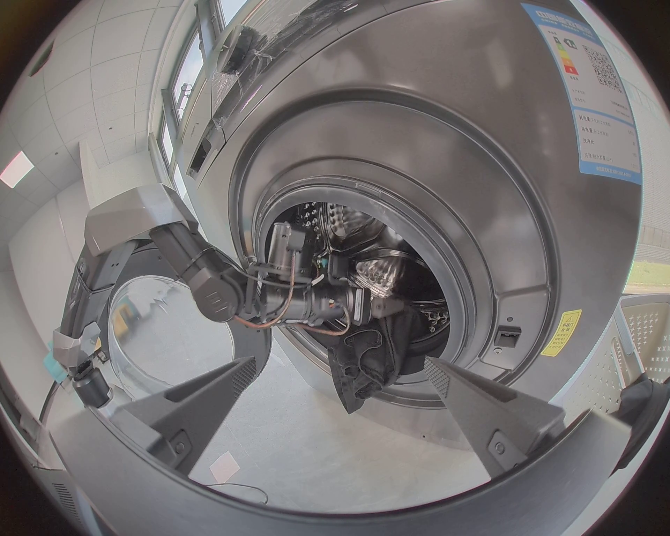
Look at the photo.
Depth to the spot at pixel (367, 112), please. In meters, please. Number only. 0.097
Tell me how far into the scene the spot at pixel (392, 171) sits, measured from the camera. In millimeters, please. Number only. 116
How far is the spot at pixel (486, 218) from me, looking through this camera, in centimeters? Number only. 9.3
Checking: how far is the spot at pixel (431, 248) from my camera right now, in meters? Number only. 0.124
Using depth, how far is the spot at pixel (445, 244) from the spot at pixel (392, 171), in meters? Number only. 0.064
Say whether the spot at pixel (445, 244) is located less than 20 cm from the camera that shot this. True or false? True.
